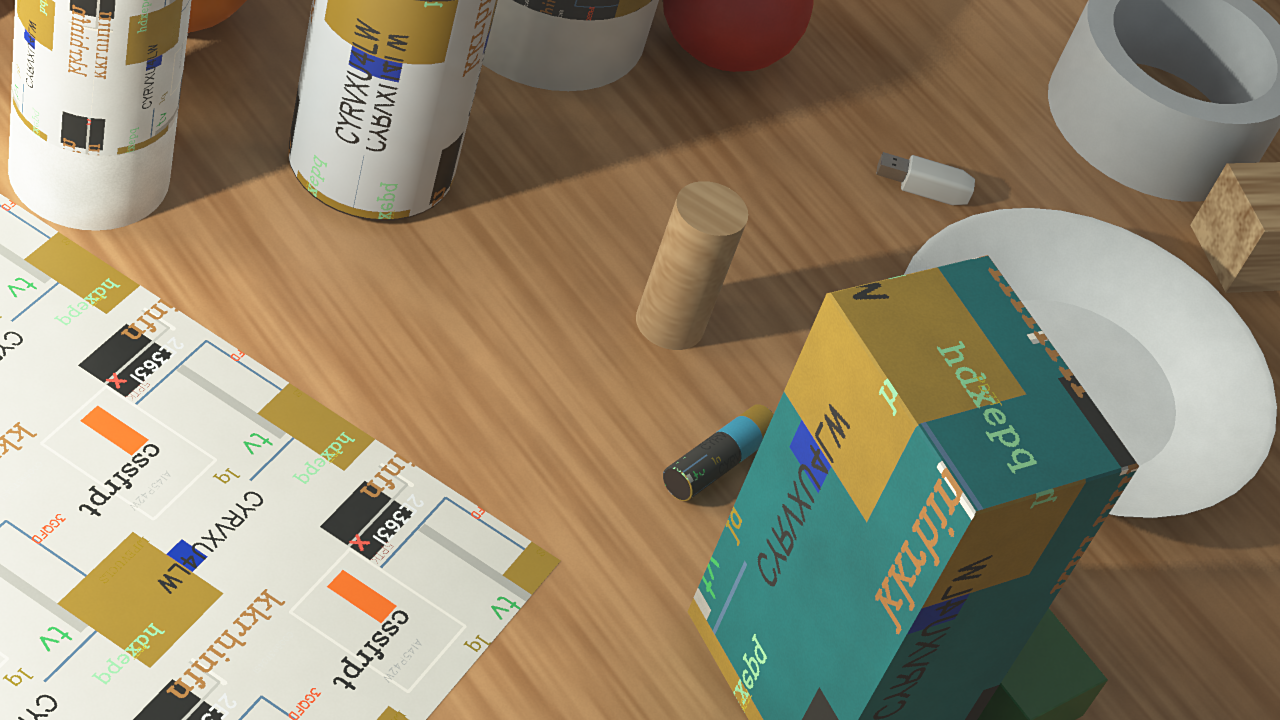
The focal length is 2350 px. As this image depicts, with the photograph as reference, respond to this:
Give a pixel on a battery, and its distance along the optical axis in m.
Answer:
(717, 453), 0.858 m

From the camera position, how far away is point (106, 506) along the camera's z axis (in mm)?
798

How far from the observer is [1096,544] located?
2.923 feet

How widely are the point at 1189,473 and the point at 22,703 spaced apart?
0.44m

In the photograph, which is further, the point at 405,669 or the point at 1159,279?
the point at 1159,279

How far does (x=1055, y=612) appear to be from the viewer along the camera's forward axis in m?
0.86

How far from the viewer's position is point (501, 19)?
3.157 ft

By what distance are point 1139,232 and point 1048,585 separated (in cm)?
32.6

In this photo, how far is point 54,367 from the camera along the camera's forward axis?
0.83 m

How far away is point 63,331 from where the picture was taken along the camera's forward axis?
842 mm

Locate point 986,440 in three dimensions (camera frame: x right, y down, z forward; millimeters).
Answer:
(99, 23, 675)

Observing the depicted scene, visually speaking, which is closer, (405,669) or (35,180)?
(405,669)

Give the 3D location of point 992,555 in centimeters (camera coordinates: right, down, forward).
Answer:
(10.3, 5.7, 68.5)

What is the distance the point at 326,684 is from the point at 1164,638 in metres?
0.31

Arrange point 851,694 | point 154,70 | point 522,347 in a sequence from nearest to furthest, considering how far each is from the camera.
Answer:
point 851,694 < point 154,70 < point 522,347

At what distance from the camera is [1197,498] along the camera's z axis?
35.03 inches

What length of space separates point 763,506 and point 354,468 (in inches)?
6.23

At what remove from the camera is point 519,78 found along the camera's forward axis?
3.214 feet

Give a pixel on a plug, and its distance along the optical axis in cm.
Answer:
(928, 178), 98.5 cm
